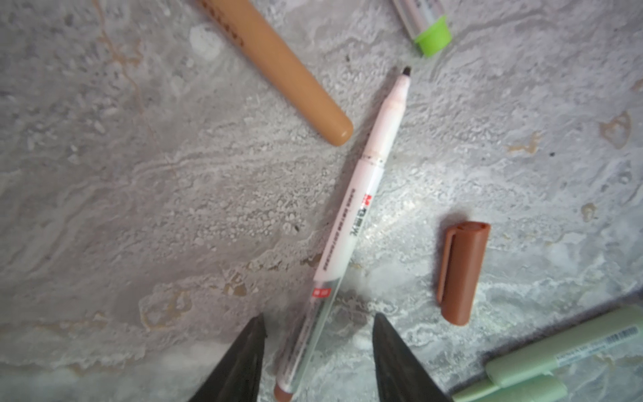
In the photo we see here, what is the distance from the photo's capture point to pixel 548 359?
0.358 ft

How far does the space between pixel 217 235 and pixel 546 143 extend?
0.138m

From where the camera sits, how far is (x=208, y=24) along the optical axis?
7.2cm

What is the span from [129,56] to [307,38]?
5.7 centimetres

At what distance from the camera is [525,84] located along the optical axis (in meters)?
0.088

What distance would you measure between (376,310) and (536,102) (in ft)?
0.341

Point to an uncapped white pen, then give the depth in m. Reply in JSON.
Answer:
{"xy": [351, 226], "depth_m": 0.081}

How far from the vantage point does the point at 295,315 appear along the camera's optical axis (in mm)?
98

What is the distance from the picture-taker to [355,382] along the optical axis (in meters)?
0.110

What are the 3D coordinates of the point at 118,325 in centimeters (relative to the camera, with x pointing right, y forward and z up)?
(-8.0, 9.0, -4.8)

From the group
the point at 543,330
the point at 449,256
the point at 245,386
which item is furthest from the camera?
the point at 543,330

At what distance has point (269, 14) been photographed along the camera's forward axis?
2.89 inches

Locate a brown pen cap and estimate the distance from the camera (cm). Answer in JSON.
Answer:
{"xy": [460, 271], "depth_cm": 9.2}

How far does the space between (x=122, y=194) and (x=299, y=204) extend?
0.063m

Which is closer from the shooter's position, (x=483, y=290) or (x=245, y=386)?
(x=245, y=386)

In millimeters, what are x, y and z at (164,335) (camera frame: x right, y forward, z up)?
(-64, 93, -53)

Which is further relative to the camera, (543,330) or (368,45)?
(543,330)

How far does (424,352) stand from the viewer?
110mm

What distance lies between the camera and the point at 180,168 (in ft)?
0.263
